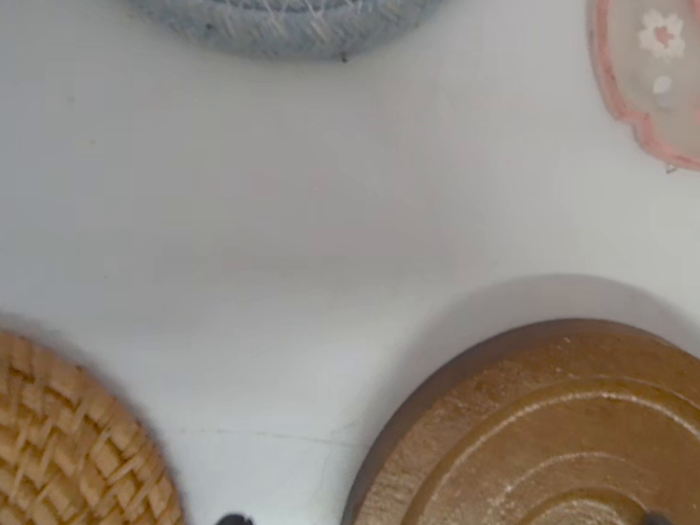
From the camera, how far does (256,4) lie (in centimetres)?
12.2

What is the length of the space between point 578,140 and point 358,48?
53 mm

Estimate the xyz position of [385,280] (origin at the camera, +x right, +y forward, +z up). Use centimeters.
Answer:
(0.9, 13.6, -0.3)

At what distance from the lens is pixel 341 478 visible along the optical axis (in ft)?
0.47

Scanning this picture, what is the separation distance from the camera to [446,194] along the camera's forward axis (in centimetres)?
13.4

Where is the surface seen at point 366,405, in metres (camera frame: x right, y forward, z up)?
(0.005, 0.141, -0.029)

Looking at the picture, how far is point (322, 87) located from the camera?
0.425ft

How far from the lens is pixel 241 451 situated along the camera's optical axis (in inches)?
5.57

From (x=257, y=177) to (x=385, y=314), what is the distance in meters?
0.04

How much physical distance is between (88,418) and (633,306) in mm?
119

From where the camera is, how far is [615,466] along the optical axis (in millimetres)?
135

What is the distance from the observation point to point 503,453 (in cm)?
13.5

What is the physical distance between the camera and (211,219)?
133 mm

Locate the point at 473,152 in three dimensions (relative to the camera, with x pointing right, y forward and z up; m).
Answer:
(0.028, 0.132, 0.023)

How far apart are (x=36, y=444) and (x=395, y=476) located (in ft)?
0.23

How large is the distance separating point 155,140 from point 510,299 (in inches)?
3.23

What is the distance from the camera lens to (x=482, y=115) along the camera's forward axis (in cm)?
13.1
